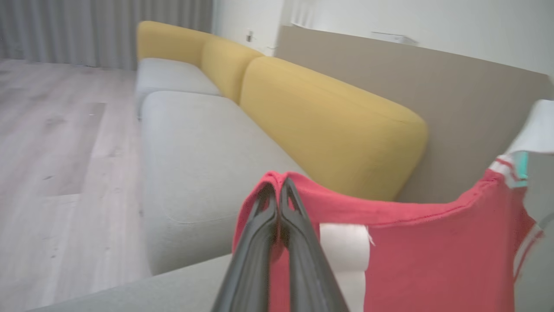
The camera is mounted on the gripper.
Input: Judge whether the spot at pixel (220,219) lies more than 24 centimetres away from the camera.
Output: yes
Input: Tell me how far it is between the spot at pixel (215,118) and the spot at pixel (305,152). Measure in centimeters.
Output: Going straight from the spot at pixel (215,118) to the spot at pixel (305,152) covers 50.3 centimetres.
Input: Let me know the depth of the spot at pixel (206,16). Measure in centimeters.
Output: The scene depth at the spot at pixel (206,16) is 298.4 centimetres.
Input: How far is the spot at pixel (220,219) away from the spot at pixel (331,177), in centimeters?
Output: The segment joining the spot at pixel (220,219) and the spot at pixel (331,177) has a length of 45.1 centimetres.
